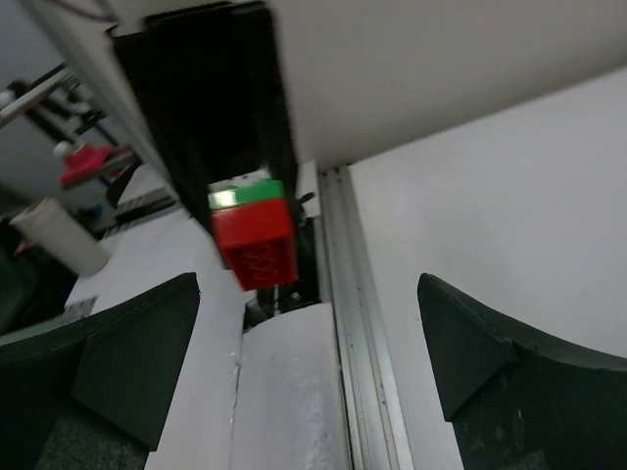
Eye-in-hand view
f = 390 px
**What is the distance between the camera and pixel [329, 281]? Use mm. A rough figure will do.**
608 mm

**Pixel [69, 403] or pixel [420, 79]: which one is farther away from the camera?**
Pixel [420, 79]

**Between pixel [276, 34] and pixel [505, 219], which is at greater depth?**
Pixel [505, 219]

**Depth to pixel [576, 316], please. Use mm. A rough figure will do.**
429 mm

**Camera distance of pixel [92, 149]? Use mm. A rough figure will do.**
1391 mm

